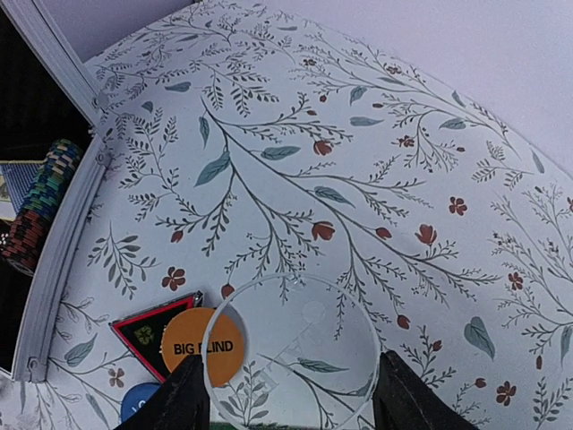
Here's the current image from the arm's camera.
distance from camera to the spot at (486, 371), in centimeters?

It's about 14.9 cm away.

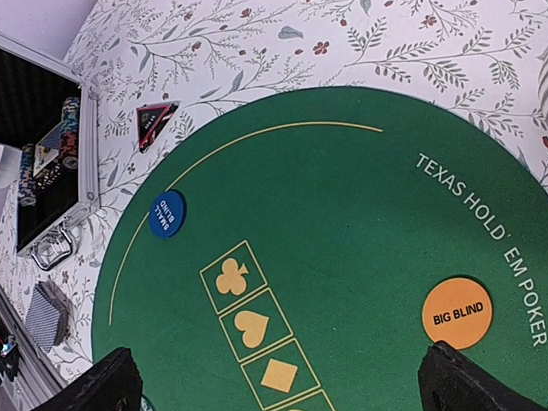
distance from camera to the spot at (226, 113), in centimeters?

It's about 33.0 cm away.

